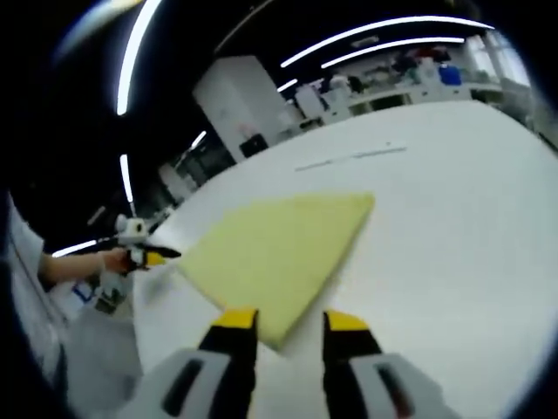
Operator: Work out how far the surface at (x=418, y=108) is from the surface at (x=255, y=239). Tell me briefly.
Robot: They're about 82.5 cm apart.
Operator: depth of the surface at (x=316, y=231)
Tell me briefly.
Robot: It's about 23.1 cm away.
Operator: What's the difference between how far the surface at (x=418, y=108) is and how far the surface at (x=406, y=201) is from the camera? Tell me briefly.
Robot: By about 31.2 cm.
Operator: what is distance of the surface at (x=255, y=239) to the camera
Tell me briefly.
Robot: Close to 29.5 cm.
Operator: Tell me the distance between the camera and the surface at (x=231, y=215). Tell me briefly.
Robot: About 46.6 cm.
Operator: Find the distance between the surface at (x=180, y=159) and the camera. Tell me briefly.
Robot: Maybe 496.3 cm.
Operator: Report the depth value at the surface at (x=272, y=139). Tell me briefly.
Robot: Maybe 269.0 cm.
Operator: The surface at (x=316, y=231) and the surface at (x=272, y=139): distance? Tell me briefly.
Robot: 284.7 cm or so.
